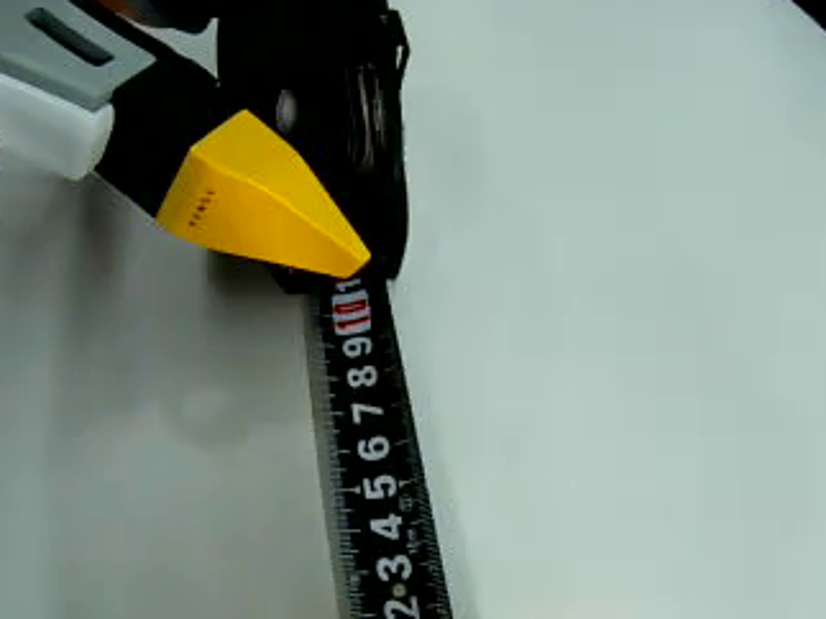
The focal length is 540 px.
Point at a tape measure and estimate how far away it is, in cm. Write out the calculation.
Location: (387, 548)
Edges: (329, 501), (424, 482)
Apparent span = √((424 - 329)² + (501 - 482)²) = 97 px
Physical span ≈ 2.3 cm
Depth = focal length × physical span / apparent span = 540 × 2.3 / 97 = 12.8 cm
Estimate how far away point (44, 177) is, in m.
0.201
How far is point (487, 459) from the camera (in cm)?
14.5
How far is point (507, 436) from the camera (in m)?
0.147
